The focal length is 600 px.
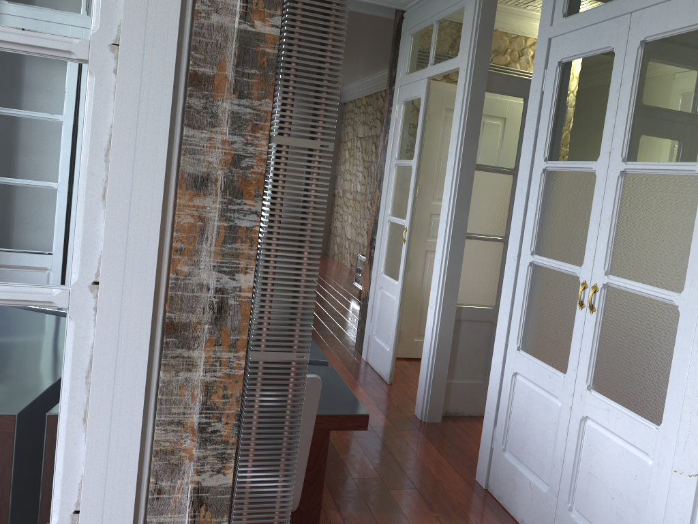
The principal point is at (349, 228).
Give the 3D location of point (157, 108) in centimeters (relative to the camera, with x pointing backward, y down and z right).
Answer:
(-106, -21, -34)

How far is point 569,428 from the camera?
242 centimetres

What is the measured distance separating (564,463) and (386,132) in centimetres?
307

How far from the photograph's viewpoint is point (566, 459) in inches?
95.3

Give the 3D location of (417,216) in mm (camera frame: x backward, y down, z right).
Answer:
(-4909, -94, 557)

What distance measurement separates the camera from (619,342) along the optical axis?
2221 mm

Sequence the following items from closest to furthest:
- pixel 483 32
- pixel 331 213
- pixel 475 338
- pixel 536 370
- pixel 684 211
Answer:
pixel 684 211, pixel 536 370, pixel 483 32, pixel 475 338, pixel 331 213

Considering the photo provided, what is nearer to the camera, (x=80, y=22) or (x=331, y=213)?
(x=80, y=22)

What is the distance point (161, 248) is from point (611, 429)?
72.3 inches

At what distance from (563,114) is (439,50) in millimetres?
1570

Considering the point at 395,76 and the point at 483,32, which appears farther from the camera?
the point at 395,76

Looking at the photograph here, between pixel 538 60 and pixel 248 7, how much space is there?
211cm

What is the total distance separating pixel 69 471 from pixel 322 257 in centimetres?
956

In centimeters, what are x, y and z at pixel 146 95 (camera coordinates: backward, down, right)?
(-105, -23, -35)

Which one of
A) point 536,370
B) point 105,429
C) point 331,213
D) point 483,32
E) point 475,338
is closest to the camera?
point 105,429

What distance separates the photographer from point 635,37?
7.42 ft

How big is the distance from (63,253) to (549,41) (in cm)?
242

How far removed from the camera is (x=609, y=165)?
2.34 m

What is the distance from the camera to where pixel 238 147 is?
109cm

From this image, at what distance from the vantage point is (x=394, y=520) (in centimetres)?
259

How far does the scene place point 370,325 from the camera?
4.81m

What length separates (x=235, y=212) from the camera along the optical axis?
1102 millimetres

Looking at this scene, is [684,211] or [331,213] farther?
[331,213]
